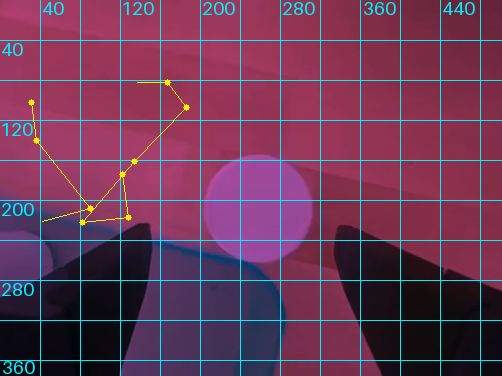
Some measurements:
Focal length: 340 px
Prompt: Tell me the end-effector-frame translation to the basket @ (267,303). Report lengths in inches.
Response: right by 0.7 inches, down by 2.5 inches and forward by 1.9 inches

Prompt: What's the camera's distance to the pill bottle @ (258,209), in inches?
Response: around 4.4 inches

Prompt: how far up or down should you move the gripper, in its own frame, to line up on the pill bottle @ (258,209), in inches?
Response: up by 0.4 inches

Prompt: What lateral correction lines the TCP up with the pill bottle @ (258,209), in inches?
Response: right by 0.2 inches

